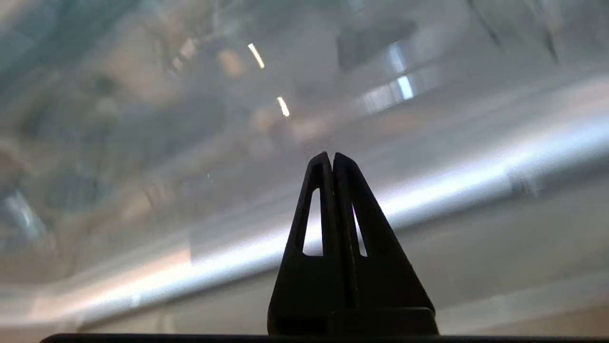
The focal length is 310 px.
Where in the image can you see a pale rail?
(427, 190)

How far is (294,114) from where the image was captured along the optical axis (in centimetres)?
22.9
